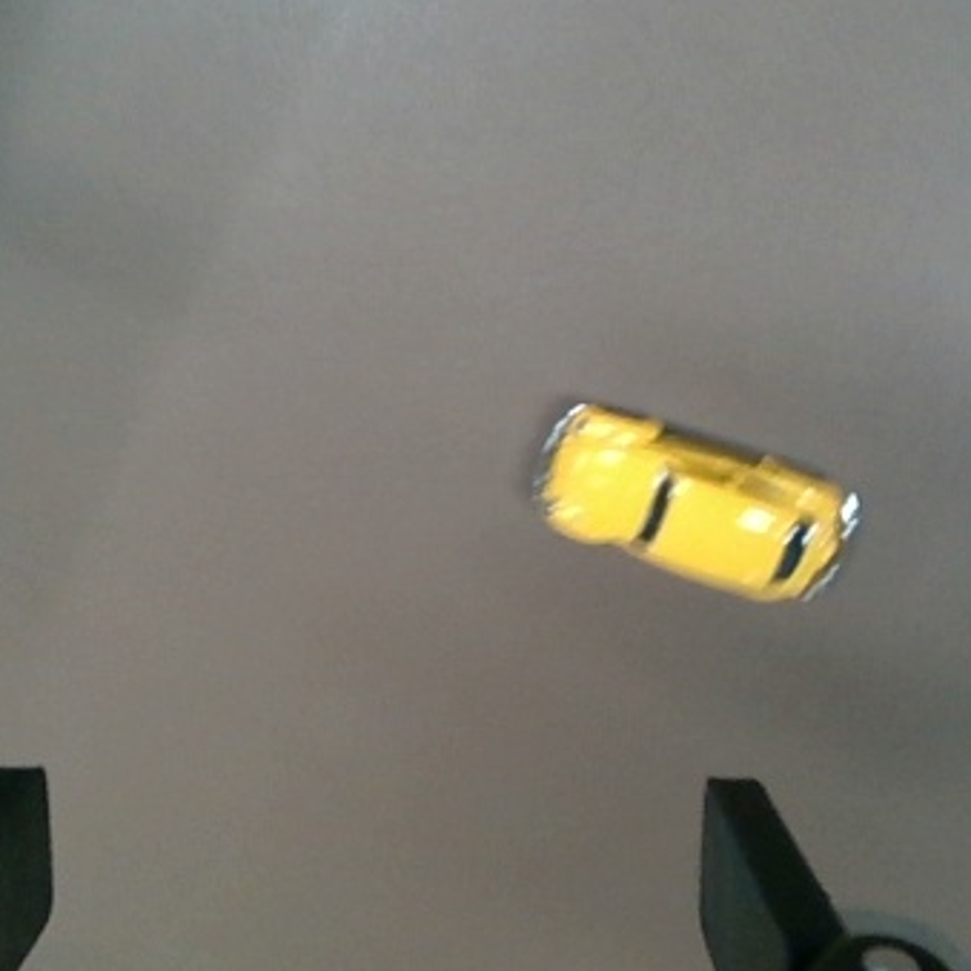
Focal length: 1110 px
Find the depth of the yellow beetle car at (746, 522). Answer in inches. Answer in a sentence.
The yellow beetle car at (746, 522) sits 15.5in from the camera.
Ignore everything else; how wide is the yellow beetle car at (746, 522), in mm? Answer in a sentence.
The true width of the yellow beetle car at (746, 522) is 51mm.
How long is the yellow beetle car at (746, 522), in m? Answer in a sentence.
The actual length of the yellow beetle car at (746, 522) is close to 0.117m.
